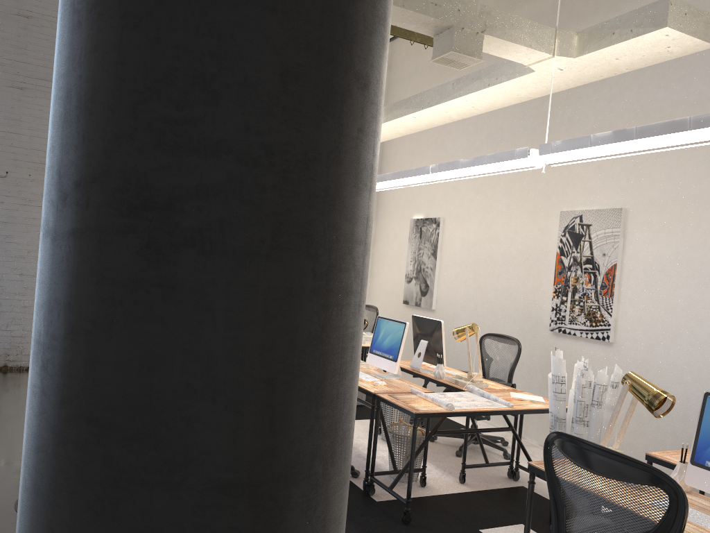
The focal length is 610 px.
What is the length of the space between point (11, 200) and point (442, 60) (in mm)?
5754

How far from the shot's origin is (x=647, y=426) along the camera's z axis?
200 inches

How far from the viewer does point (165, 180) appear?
0.78 meters

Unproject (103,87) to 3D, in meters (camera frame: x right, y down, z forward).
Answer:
(-0.33, -0.25, 0.80)

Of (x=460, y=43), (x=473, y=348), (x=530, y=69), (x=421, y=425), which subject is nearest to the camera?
(x=460, y=43)

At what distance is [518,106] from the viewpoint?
678cm

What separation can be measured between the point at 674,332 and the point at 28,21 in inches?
302

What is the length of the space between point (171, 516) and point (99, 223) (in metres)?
0.39

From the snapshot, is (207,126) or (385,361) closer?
(207,126)

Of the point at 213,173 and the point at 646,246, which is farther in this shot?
the point at 646,246

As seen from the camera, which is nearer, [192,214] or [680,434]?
[192,214]

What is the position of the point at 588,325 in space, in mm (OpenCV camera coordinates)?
(2137, 450, 5630)

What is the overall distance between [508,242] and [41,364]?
6283 millimetres

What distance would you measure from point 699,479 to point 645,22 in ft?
8.28

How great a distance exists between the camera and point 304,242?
2.76 feet

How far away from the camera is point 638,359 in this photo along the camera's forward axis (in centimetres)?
519

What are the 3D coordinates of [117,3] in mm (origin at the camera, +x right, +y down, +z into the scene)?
(-307, -352, 794)

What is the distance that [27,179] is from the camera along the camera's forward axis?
290 inches

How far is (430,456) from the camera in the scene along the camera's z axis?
5421mm

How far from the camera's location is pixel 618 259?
5401mm

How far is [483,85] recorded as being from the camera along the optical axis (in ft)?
16.0

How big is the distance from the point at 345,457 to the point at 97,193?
0.53 m

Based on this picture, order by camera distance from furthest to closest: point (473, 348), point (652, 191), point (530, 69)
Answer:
point (473, 348) → point (652, 191) → point (530, 69)
